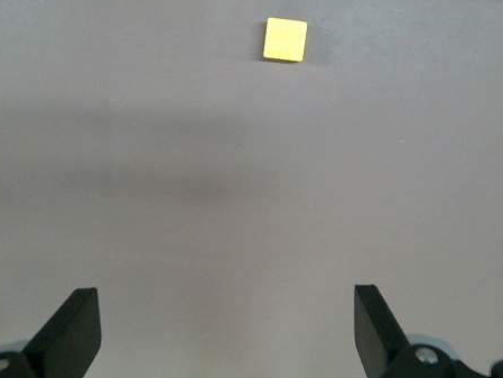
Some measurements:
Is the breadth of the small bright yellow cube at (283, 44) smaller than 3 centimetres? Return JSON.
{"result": false}
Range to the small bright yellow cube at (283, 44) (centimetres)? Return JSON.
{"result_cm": 54.5}
